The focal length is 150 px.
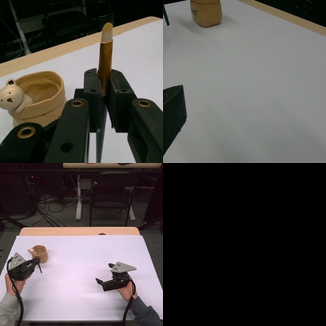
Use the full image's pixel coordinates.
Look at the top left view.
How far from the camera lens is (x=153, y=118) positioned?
61mm

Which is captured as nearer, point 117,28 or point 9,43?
point 117,28

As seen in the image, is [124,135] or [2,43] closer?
[124,135]

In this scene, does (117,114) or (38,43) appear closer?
(117,114)

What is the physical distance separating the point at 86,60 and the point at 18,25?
1322 millimetres

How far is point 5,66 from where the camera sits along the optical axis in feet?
1.374

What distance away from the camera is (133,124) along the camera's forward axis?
0.077m

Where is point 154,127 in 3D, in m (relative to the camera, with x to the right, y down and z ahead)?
(0.029, 0.018, 0.057)

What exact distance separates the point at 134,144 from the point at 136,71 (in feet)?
0.899

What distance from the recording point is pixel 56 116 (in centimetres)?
20.2

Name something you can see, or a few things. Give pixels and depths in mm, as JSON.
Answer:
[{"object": "bear pot", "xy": [37, 97], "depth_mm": 244}, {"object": "brush", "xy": [104, 57], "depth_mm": 95}]

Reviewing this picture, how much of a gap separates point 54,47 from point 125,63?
24.1 centimetres

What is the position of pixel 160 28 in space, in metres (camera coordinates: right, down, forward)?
(0.274, -0.186, 0.493)

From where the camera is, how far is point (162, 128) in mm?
55

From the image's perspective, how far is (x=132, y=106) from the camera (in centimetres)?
7.3

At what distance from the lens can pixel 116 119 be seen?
0.279 ft

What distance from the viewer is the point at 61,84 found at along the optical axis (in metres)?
0.197

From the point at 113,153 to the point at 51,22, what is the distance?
4.038 feet
